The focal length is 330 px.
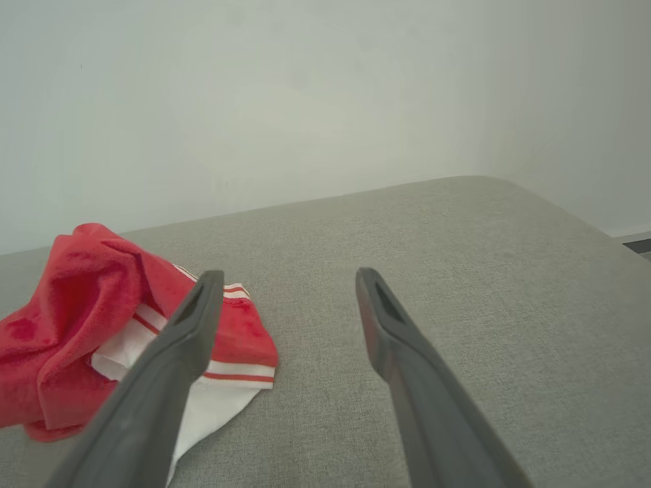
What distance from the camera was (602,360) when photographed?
0.230 meters

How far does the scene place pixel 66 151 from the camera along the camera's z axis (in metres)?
0.606

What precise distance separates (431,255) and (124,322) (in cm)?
27.8

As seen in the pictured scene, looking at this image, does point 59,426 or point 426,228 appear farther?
point 426,228

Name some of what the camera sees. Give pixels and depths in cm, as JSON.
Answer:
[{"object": "garment", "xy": [88, 325], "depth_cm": 18.5}]

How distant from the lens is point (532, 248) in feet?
1.128

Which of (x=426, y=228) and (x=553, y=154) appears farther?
(x=553, y=154)

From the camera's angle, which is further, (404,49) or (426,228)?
(404,49)

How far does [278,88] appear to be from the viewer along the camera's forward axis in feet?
1.950

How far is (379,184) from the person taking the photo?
2.246 feet

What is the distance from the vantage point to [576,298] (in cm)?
27.8

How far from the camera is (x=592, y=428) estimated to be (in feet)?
0.637

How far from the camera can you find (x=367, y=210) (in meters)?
0.449

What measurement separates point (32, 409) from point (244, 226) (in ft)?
1.001

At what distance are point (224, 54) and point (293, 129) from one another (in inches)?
6.48

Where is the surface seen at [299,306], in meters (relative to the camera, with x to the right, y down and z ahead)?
(-0.024, 0.056, 0.296)

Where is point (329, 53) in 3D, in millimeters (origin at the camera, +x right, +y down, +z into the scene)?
(5, -318, 577)

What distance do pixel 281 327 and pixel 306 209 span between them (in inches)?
9.29
